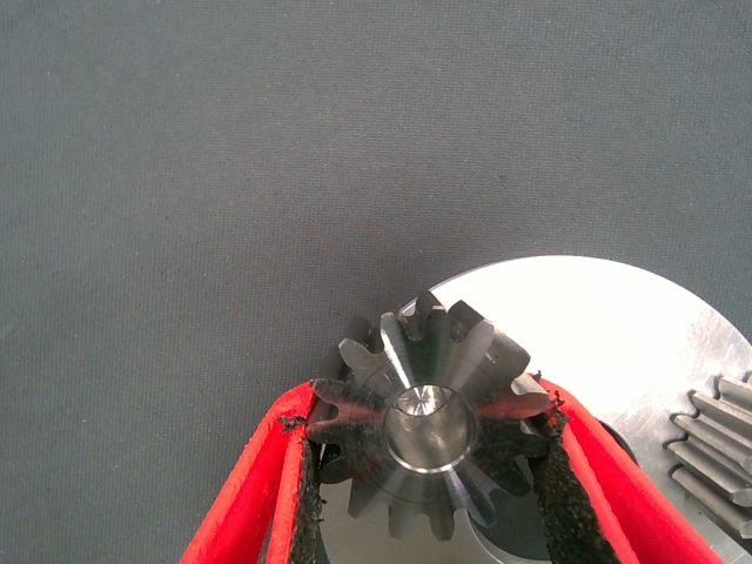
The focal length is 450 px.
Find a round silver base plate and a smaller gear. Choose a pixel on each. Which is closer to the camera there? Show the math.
Round silver base plate: pixel (612, 331), depth ≈ 12.5 cm
Smaller gear: pixel (435, 411), depth ≈ 8.1 cm
Depths: 8.1 < 12.5
Closer: smaller gear
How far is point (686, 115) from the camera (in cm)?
12.9
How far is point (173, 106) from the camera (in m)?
0.133
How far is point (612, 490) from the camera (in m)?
0.068
